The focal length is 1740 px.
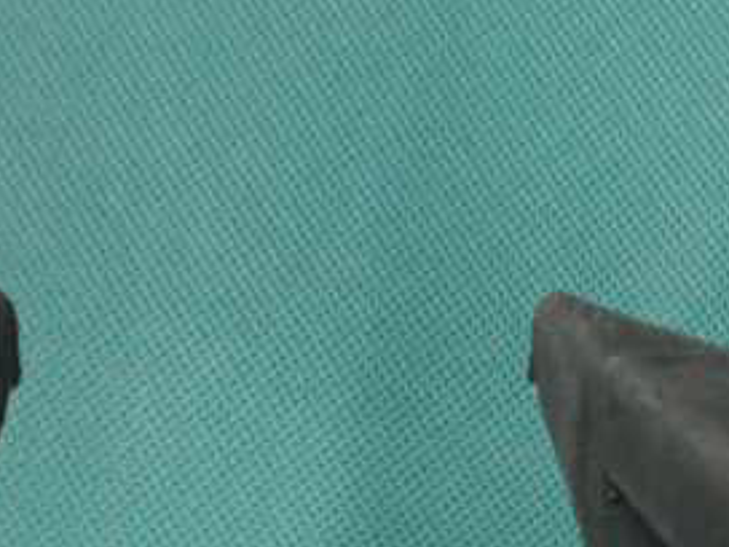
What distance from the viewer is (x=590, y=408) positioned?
0.14 m

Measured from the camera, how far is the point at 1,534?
0.23m

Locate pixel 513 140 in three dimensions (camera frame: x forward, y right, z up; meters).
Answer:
(0.246, 0.021, 0.019)

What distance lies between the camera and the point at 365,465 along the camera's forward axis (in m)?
0.23

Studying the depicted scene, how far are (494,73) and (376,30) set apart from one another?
18 mm

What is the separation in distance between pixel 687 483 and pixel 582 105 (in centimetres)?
14.1

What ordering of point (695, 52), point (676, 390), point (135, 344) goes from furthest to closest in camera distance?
point (695, 52), point (135, 344), point (676, 390)

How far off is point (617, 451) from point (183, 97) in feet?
0.41

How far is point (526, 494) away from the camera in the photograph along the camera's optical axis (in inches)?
9.31

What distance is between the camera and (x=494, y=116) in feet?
0.81

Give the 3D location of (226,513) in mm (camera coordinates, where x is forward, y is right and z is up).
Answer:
(230, -18, -32)

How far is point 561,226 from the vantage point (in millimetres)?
245

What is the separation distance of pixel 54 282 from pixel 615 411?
120mm

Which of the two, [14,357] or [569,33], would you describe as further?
[569,33]

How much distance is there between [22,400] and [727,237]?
0.10 metres

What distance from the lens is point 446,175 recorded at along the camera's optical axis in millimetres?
244

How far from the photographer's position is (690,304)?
24.5 centimetres

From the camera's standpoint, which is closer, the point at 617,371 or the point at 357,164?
the point at 617,371

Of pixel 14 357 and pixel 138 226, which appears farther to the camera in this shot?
pixel 138 226

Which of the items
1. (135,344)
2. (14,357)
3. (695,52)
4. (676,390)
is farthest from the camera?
(695,52)

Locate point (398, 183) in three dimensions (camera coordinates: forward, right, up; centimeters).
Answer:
(24.3, 0.5, 1.2)

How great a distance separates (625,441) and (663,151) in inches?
5.02

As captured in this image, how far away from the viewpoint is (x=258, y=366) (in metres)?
0.23
